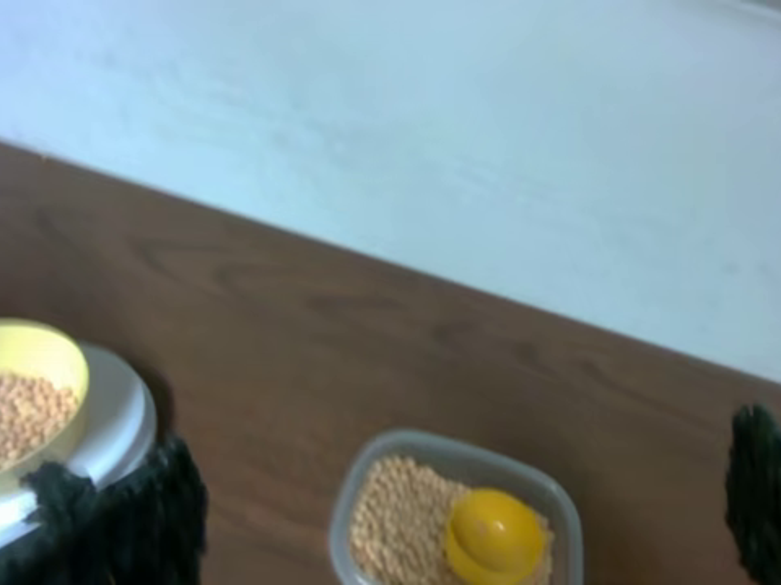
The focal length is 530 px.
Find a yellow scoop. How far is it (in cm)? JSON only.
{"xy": [495, 533], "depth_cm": 36.1}
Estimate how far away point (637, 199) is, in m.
0.566
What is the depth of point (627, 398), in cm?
58.1
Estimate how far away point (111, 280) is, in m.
0.516
